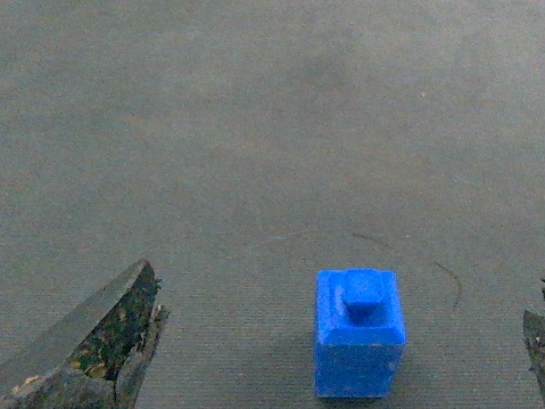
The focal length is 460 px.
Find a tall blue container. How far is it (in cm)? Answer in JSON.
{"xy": [358, 317], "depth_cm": 23.9}
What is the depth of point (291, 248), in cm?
36.7
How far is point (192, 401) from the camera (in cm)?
27.6
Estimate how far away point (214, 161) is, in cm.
44.8
